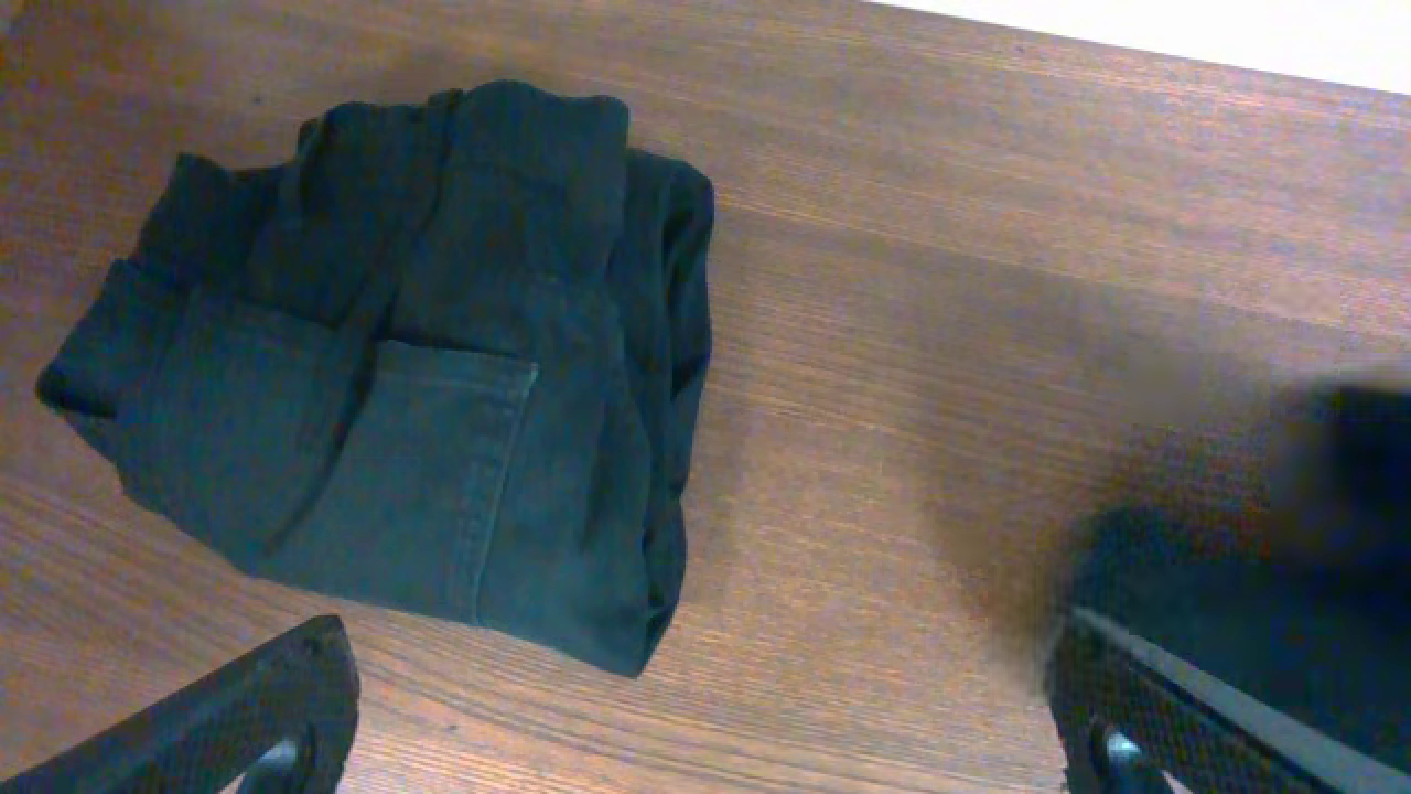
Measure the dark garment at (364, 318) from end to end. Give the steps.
Real size: about 23.1 cm
Endpoints: (133, 256), (695, 408)
Size in pixels = sqrt((695 - 133)^2 + (408 - 256)^2) = 582 px
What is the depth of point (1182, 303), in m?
0.357
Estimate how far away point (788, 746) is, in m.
0.306
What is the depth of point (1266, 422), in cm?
34.0
